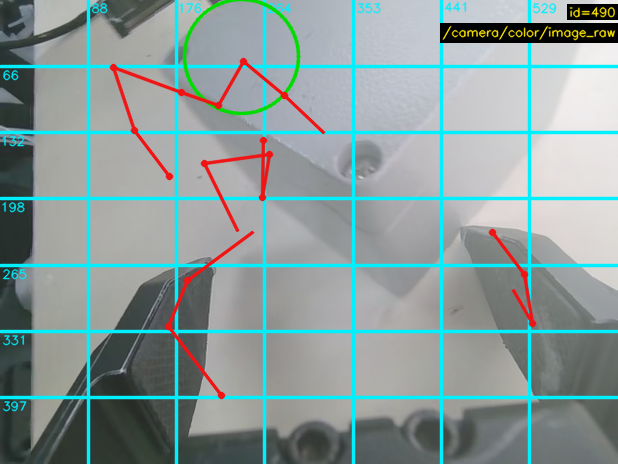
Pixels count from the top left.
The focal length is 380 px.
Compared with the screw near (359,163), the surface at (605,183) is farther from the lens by 4.3 cm.
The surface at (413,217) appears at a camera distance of 7.5 cm.
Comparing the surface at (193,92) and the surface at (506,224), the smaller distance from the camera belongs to the surface at (193,92).
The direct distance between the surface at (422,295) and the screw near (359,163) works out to 5.6 cm.
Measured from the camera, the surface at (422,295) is 10.3 cm away.
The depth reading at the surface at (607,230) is 9.8 cm.
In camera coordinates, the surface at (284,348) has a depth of 10.6 cm.
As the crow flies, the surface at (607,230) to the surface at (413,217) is 6.3 cm.
